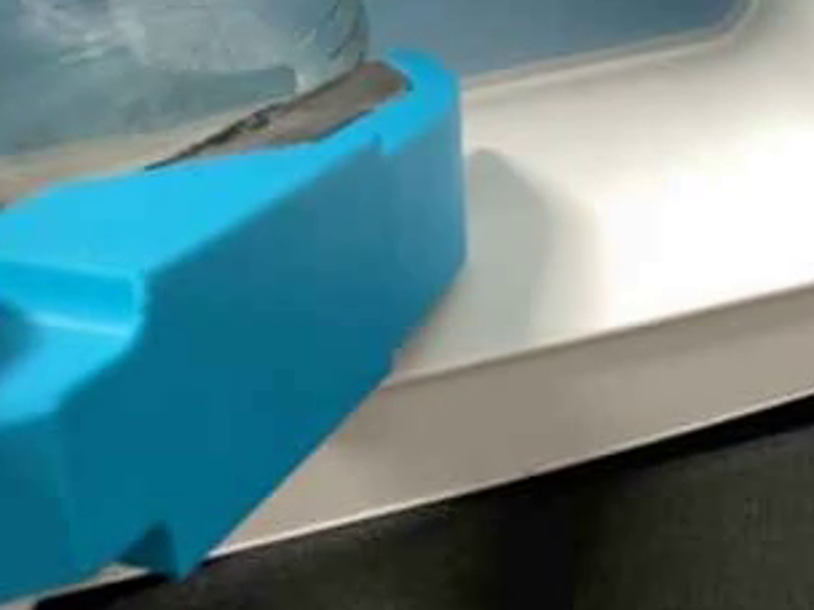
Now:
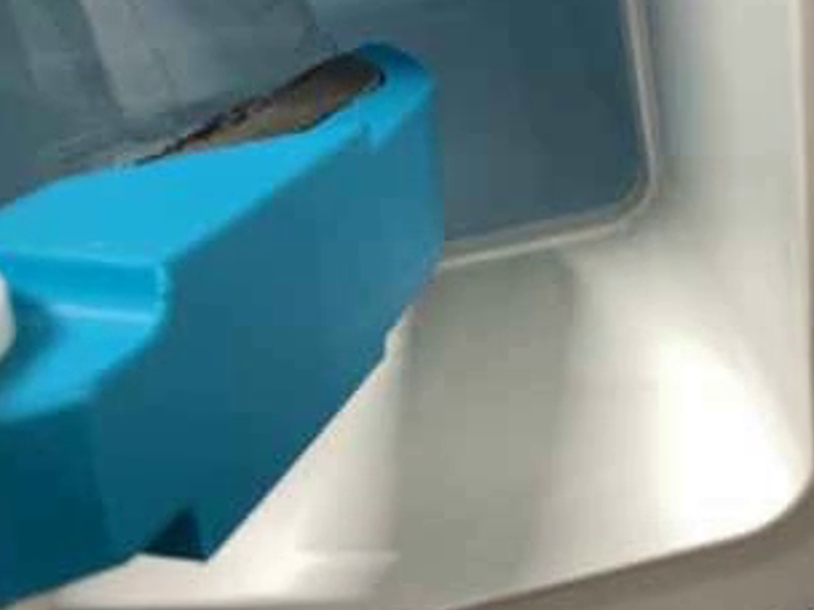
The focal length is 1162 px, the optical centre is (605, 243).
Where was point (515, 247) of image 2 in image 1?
[623, 63]
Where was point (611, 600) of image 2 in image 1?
[745, 331]
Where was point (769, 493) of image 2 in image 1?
out of view
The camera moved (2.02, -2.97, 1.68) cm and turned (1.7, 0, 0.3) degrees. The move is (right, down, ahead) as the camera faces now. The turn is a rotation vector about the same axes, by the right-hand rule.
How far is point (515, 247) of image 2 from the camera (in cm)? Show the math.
In image 1: (623, 63)
Lens distortion: small
Without the rotation = (623, 63) rotated by (-1.7, 0, -0.3) degrees = (622, 98)
Parallax in y = 98 − 247 = -149 px
Pixels from centre = 98 − 243 = -145 px
Depth = (focal length × move down − pixels from centre × move ahead) ÷ parallax = (1162 × (-2.97) − (-145) × 1.68) ÷ (-149) = (-3451.14 − (-243.6)) ÷ (-149) = -3207.54 ÷ (-149) = 21.5 cm
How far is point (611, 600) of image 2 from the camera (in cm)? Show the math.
In image 1: (745, 331)
Lens distortion: small
Without the rotation = (745, 331) rotated by (-1.7, 0, -0.3) degrees = (746, 365)
Parallax in y = 365 − 600 = -235 px
Pixels from centre = 365 − 243 = 122 px
Depth = (focal length × move down − pixels from centre × move ahead) ÷ parallax = (1162 × (-2.97) − 122 × 1.68) ÷ (-235) = (-3451.14 − 204.96) ÷ (-235) = -3656.1 ÷ (-235) = 15.6 cm
